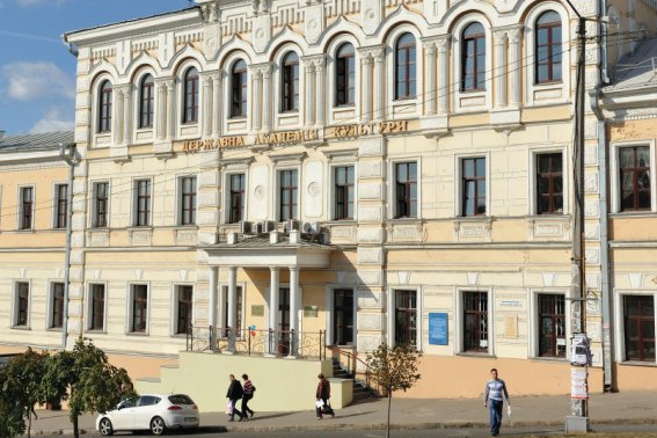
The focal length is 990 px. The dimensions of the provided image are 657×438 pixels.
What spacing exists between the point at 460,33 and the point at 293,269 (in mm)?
9164

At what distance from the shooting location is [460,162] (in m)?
30.6

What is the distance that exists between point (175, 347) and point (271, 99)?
9.84 metres

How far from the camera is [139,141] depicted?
38338 millimetres

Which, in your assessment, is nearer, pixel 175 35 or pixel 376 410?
pixel 376 410

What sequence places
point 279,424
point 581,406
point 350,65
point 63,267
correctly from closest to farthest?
point 581,406, point 279,424, point 350,65, point 63,267

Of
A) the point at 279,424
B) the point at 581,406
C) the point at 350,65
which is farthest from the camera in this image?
the point at 350,65

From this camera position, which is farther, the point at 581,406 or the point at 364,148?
the point at 364,148

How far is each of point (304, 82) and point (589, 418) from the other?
51.3 ft

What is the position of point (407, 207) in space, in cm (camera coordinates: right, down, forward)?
(250, -36, 3186)

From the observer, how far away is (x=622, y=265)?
2787 cm

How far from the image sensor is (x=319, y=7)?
33.5 m

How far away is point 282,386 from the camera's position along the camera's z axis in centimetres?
3161

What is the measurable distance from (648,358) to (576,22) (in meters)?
9.58

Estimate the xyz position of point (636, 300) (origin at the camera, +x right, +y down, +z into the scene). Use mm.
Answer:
(8398, 2214, 27817)

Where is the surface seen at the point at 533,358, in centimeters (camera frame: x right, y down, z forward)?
(584, 398, 2899)

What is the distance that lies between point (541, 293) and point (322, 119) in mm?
9307

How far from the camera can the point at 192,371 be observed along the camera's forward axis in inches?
1326

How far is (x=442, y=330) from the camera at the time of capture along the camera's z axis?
3070cm

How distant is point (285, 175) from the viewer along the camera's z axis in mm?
34288

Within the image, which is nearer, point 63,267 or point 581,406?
point 581,406

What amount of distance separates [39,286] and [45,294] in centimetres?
51

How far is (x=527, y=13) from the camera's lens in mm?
29618
